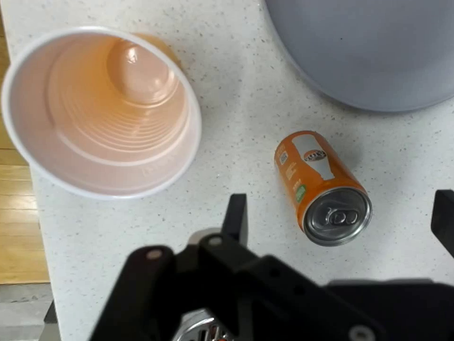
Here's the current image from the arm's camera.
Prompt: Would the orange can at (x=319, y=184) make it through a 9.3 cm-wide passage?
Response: Yes

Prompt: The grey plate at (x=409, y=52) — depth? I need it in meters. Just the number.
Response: 0.311

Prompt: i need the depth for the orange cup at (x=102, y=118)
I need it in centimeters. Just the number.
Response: 24.1

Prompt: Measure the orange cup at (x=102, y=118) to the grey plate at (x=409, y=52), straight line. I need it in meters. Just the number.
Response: 0.261

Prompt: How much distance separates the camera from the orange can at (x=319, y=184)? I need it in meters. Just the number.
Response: 0.248

